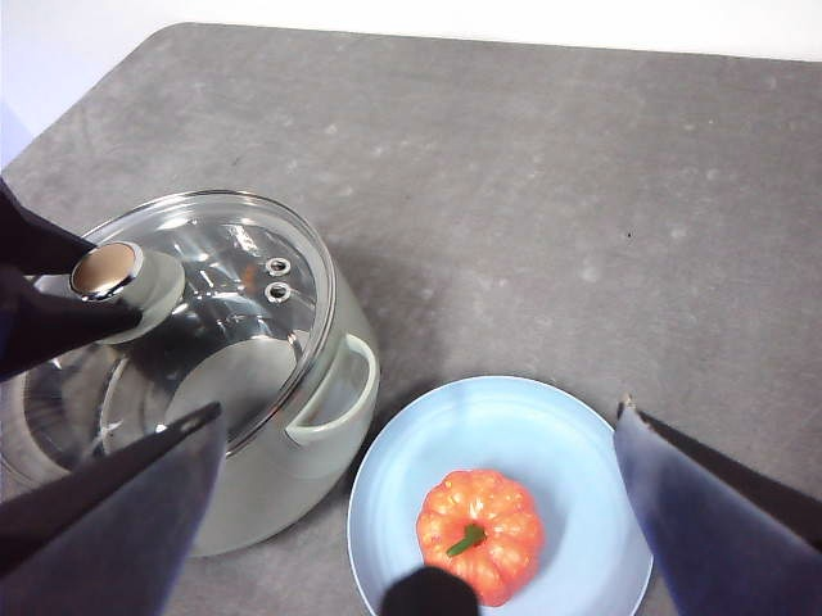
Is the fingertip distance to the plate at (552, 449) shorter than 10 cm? No.
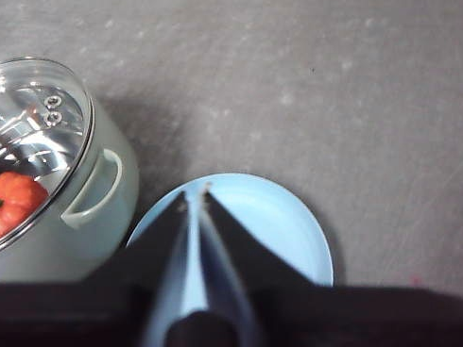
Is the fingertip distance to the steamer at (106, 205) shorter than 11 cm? No.
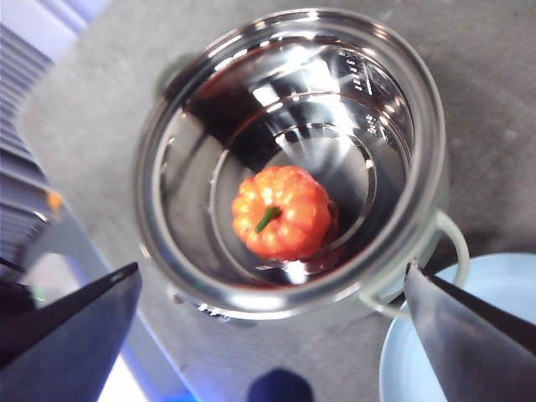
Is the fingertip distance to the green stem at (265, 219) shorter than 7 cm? No.
